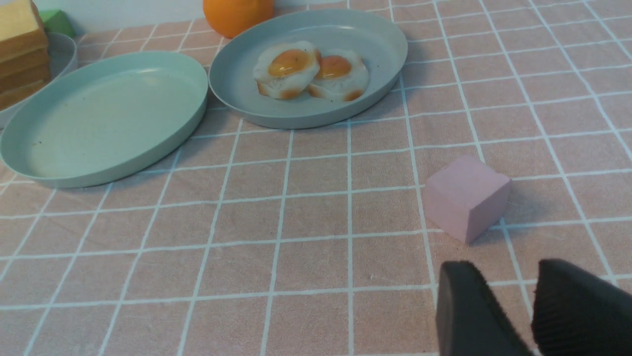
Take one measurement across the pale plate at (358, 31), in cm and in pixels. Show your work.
Physical size ≈ 18.4 cm
Edges: (211, 88), (407, 49)
Apparent size = sqrt((407 - 211)^2 + (88 - 49)^2) = 200 px
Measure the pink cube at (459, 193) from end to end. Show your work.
Physical size ≈ 5.0 cm
Edges: (430, 176), (499, 218)
Apparent size = sqrt((499 - 430)^2 + (218 - 176)^2) = 81 px
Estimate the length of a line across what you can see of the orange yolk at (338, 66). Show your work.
Physical size ≈ 2.9 cm
Edges: (320, 68), (351, 65)
Apparent size = sqrt((351 - 320)^2 + (68 - 65)^2) = 31 px
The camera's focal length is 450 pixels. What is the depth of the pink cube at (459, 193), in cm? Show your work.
Depth = focal length * physical size / apparent size = 450 * 5.0 / 81 = 27.8 cm
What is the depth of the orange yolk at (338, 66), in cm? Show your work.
Depth = focal length * physical size / apparent size = 450 * 2.9 / 31 = 42.1 cm
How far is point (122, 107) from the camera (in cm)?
43.6
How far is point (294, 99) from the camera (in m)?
0.403
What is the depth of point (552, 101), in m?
0.354
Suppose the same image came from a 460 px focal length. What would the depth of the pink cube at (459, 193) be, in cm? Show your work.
Depth = focal length * physical size / apparent size = 460 * 5.0 / 81 = 28.4 cm
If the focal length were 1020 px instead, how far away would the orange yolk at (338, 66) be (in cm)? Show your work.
Depth = focal length * physical size / apparent size = 1020 * 2.9 / 31 = 95.4 cm
